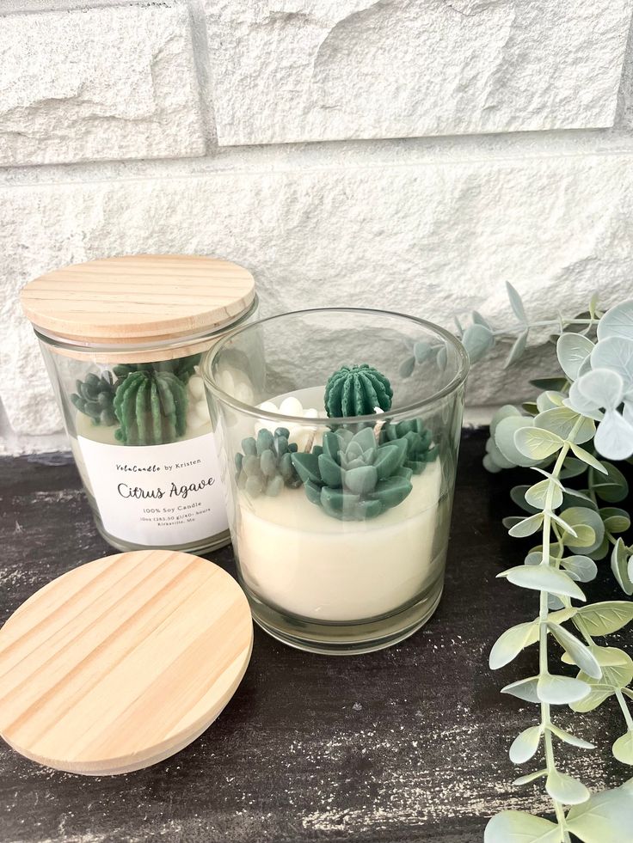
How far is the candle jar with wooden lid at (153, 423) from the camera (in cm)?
41.4
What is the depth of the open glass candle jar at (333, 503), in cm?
35.6
